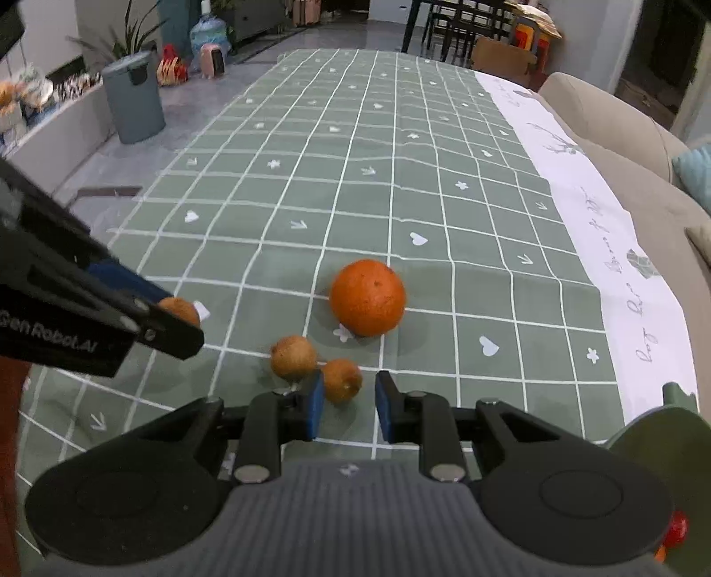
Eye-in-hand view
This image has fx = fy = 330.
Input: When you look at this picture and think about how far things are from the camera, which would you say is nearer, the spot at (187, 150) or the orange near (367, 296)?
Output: The orange near (367, 296).
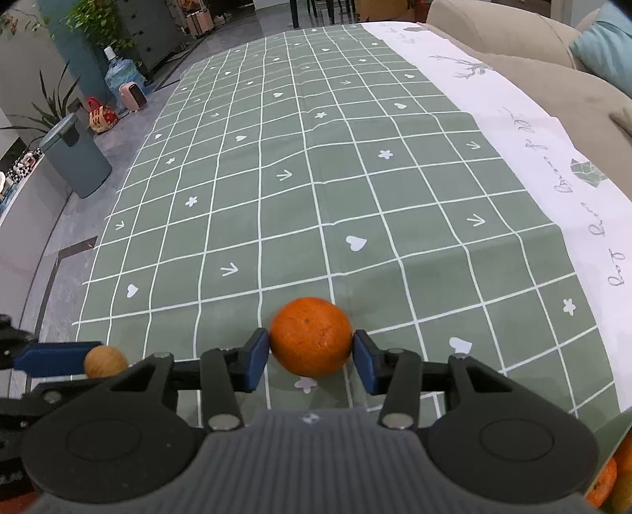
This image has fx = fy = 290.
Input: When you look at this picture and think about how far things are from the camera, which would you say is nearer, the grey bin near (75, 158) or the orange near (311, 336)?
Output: The orange.
